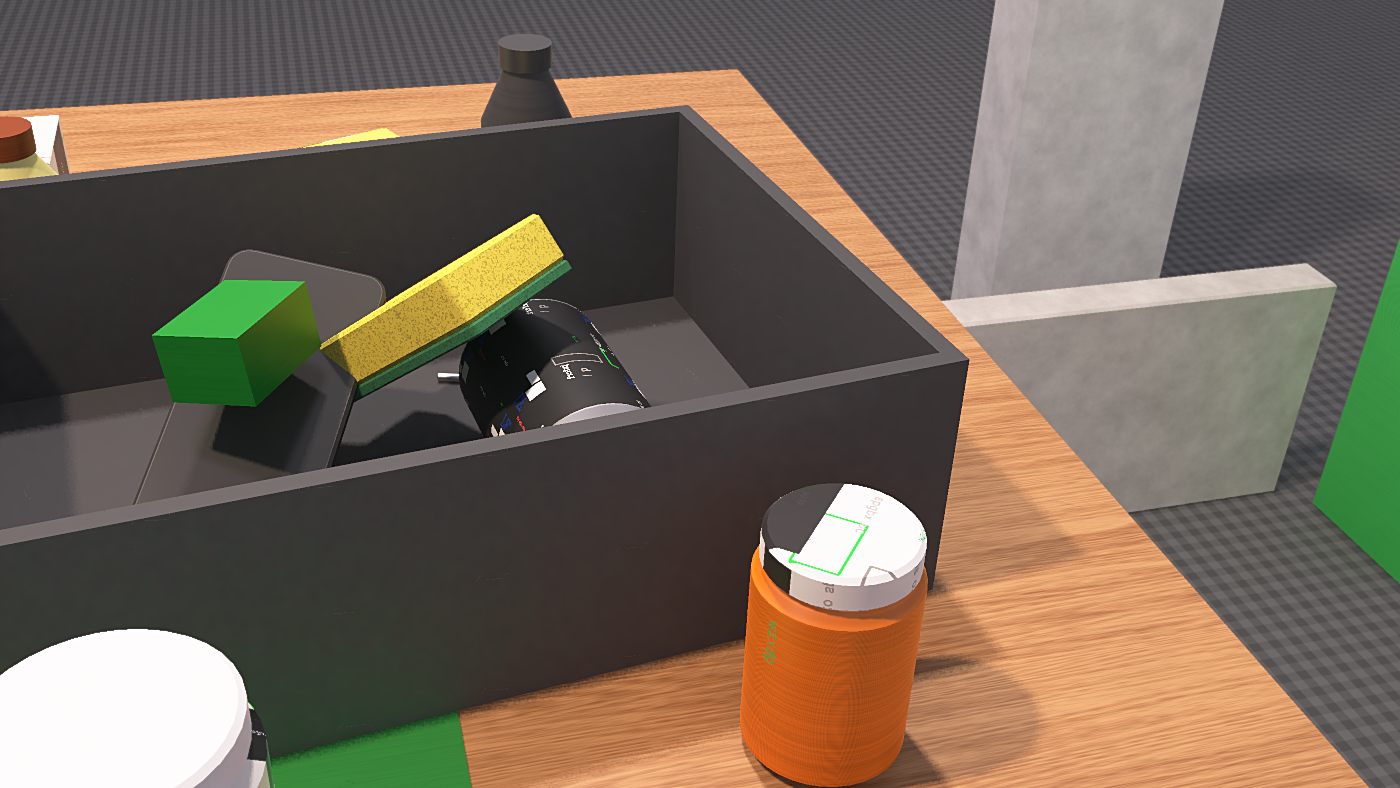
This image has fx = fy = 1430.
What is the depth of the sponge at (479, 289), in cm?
66.0
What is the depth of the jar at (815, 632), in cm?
50.7
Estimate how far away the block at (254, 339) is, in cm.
60.8
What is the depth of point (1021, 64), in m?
2.286
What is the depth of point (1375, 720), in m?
1.829
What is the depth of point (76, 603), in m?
0.474
